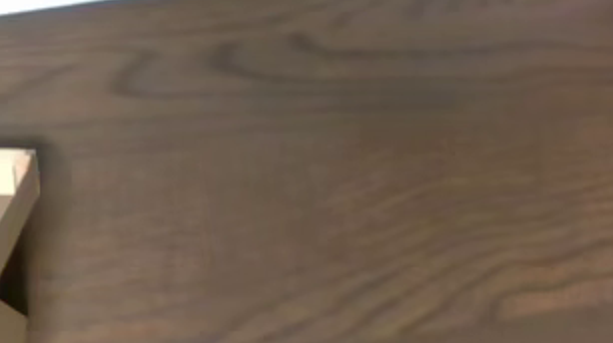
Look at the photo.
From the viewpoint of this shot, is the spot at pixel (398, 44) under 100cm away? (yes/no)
yes

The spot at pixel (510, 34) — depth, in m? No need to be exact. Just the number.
0.66

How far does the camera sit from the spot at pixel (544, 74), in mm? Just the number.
648

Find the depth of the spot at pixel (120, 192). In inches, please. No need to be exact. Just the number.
21

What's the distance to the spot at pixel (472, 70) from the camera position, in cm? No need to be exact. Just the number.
64

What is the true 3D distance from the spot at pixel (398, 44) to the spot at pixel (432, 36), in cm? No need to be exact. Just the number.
3

